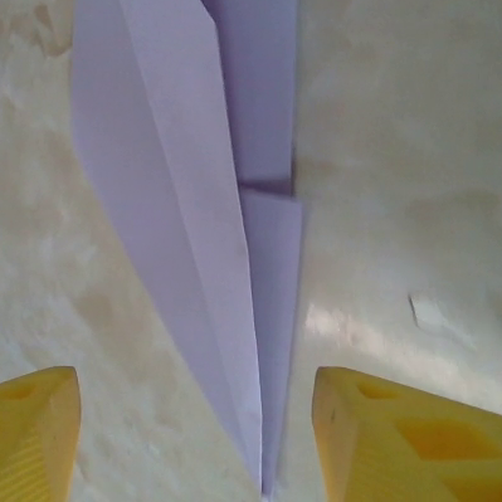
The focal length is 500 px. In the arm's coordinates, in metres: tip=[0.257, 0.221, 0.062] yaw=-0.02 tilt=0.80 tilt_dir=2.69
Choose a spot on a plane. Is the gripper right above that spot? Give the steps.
Plane: at (181, 175)
Where the gripper would land: (330, 316)
Offset right in the image ≈ -0.053 m
Offset up in the image ≈ 0.034 m
Image right, in the arm's axes = (cos(yaw), sin(yaw)) = (cos(-0.02), sin(-0.02)) = (1.000, -0.020)
Image up, in the arm's axes = (-sin(yaw), cos(yaw)) = (0.020, 1.000)
Move = offset right × image right + offset up × image up = -0.053 × (1.000, -0.020) + 0.034 × (0.020, 1.000) = (-0.052, 0.035) m
New position = tip + move = (0.257, 0.221) + (-0.052, 0.035) = (0.205, 0.256) m
Length of the move = √((-0.052)² + 0.035²) = 0.063 m
Lined up (within 0.02 m)? 0.063 ≥ 0.02, so no
